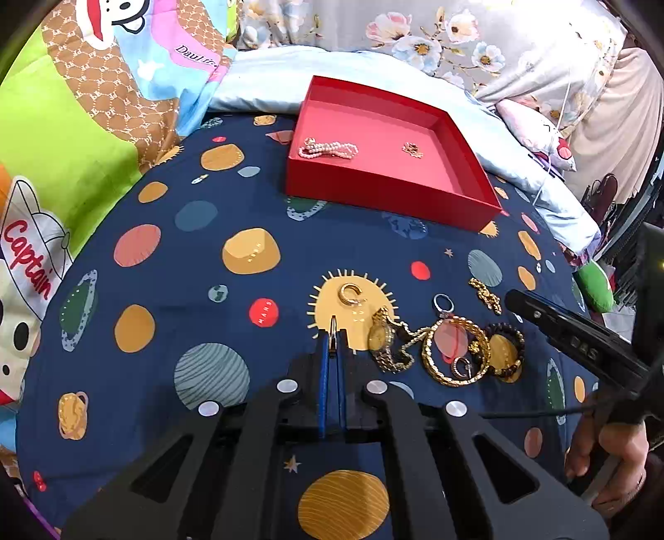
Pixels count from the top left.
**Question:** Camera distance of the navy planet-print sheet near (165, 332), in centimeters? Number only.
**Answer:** 13.9

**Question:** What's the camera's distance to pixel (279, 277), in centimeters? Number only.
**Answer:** 18.5

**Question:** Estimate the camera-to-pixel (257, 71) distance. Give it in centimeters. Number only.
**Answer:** 44.3

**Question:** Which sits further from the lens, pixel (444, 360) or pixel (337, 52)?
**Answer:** pixel (337, 52)

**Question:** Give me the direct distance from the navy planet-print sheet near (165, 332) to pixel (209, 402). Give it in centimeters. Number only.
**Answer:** 10.0

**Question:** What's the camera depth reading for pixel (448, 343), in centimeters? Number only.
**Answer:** 18.0

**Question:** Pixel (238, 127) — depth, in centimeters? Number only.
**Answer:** 33.1

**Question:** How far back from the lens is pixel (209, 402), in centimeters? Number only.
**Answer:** 6.8

